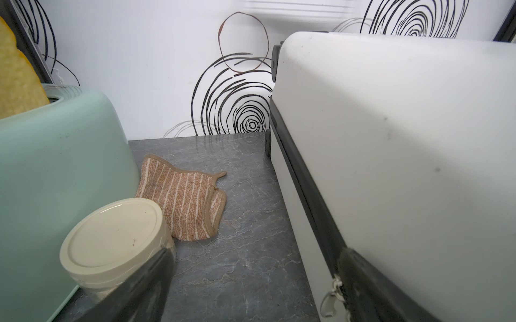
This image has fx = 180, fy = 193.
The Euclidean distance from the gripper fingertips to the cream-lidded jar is 15.3 centimeters.
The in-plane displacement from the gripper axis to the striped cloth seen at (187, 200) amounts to 10.6 centimeters to the left and 8.8 centimeters down.
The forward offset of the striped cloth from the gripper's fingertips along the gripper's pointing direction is 16.0 centimeters.
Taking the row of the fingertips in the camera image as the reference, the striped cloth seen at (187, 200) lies above it.
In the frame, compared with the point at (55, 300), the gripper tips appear higher.
